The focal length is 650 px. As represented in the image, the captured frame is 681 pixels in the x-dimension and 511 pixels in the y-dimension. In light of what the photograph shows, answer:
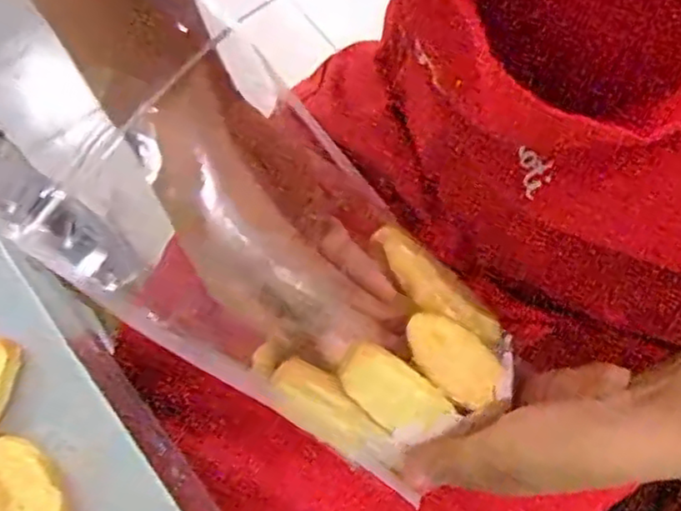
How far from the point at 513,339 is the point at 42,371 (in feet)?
0.943

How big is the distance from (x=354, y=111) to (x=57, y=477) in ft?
0.997

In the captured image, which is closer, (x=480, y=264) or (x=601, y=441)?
(x=601, y=441)

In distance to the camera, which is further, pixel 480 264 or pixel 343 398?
pixel 480 264

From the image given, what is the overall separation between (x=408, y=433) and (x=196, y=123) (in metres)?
0.180

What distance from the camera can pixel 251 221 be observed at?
316 mm

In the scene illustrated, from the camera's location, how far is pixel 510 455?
11.80 inches

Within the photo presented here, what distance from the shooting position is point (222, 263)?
315 mm

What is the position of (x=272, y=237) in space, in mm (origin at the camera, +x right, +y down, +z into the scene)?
(-32, -8, 323)

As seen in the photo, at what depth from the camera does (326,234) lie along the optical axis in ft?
1.098

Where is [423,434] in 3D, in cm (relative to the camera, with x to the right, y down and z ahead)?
(4.3, 9.3, 33.0)

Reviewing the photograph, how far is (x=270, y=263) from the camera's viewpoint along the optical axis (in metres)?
0.326

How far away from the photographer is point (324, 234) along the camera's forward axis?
335 mm

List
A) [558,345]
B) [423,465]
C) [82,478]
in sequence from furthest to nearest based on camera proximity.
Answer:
[82,478]
[558,345]
[423,465]

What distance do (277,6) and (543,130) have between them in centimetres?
113.6

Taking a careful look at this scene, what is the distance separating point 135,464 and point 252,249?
179 millimetres

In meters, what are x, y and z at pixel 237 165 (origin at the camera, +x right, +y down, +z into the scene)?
(-0.045, -0.040, 0.302)

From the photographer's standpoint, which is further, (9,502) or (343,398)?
(9,502)

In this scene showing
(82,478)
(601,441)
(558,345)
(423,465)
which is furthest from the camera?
(82,478)

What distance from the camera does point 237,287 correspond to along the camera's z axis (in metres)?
0.321

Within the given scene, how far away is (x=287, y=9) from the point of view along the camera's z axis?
1409 mm

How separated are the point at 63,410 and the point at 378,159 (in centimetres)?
25.5

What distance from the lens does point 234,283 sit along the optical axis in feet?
1.051
